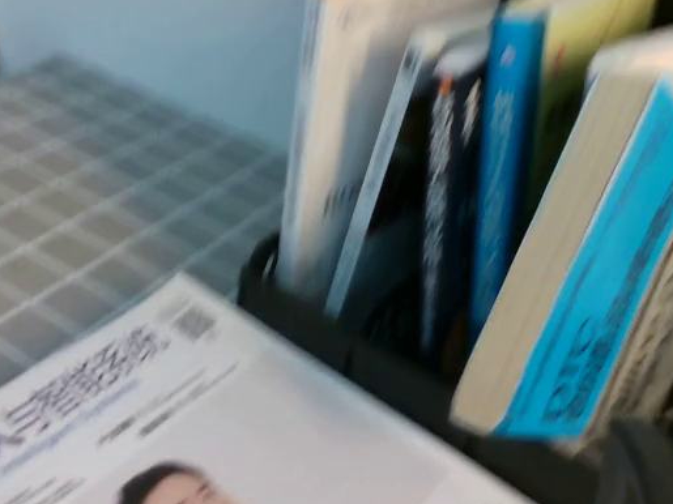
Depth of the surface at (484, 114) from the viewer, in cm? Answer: The camera is 39 cm from the surface at (484, 114).
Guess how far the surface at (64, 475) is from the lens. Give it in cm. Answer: Estimated at 39 cm.
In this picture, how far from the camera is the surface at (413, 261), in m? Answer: It's roughly 0.55 m from the lens.
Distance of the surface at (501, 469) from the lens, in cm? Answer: 43 cm or so.
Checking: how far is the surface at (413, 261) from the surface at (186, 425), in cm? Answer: Around 20 cm, point to point.
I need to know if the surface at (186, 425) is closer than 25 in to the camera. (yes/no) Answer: Yes
